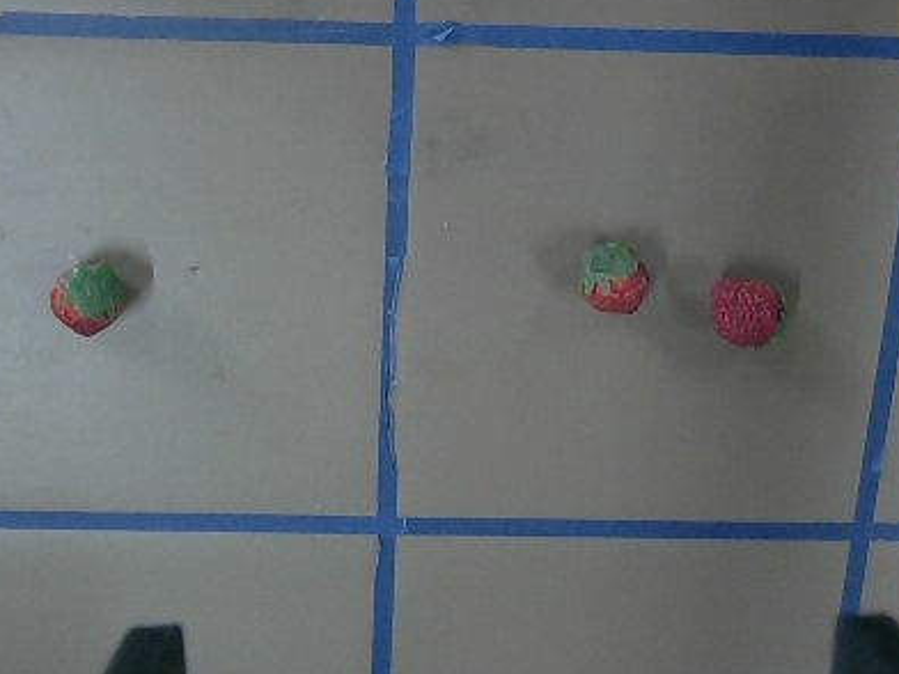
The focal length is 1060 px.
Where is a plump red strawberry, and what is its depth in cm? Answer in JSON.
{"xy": [748, 306], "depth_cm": 47.6}
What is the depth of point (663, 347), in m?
0.507
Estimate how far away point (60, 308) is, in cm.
46.5
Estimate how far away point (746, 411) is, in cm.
51.6
